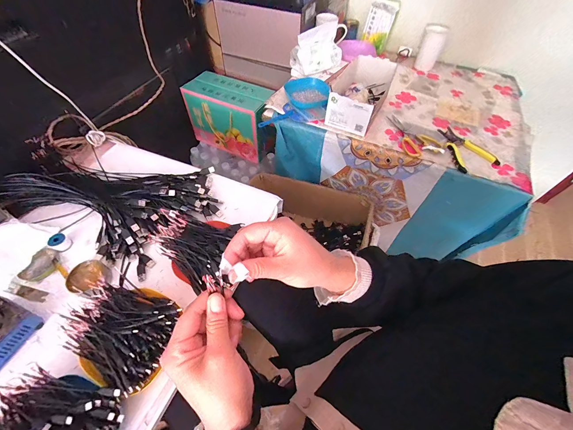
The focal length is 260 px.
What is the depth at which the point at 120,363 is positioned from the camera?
0.358 meters

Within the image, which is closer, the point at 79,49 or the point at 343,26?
the point at 79,49

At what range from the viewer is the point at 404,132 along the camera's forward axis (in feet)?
2.362

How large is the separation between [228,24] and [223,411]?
1.060 meters

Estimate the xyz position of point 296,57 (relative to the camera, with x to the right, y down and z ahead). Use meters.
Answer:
(0.031, -0.505, 0.825)

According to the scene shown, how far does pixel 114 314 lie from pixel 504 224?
0.887 meters

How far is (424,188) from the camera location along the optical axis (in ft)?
2.332

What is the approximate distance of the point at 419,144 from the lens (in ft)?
2.230

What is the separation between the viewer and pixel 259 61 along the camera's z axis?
0.924 metres

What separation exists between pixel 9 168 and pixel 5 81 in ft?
0.604

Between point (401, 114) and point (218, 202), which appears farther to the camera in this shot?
point (401, 114)

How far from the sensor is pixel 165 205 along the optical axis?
1.780 feet

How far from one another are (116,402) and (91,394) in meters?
0.036

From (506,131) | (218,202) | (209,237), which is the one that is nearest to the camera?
(209,237)

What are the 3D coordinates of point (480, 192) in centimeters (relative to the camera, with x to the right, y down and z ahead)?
(48.6, -5.6, 64.2)

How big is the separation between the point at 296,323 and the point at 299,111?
0.583 m

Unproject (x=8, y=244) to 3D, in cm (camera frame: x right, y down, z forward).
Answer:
(-54.6, 5.9, 50.2)

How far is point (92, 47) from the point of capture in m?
0.653

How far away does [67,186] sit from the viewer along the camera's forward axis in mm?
561

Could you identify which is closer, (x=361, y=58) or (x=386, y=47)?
(x=361, y=58)

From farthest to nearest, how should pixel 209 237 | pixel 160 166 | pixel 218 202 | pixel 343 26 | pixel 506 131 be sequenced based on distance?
1. pixel 343 26
2. pixel 506 131
3. pixel 160 166
4. pixel 218 202
5. pixel 209 237

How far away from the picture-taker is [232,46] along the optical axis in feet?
3.062

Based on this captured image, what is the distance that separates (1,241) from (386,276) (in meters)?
0.706
